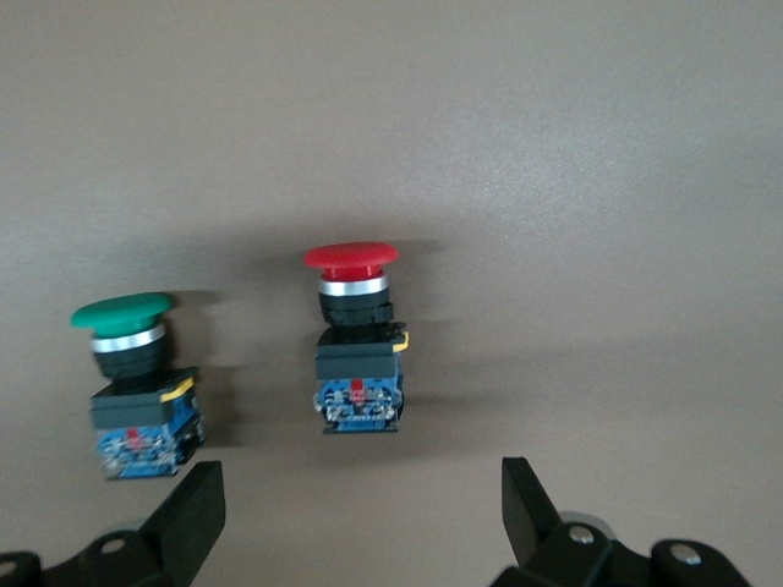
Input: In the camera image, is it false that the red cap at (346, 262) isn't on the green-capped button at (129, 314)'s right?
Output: yes
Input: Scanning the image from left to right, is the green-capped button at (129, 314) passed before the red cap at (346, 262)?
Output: yes
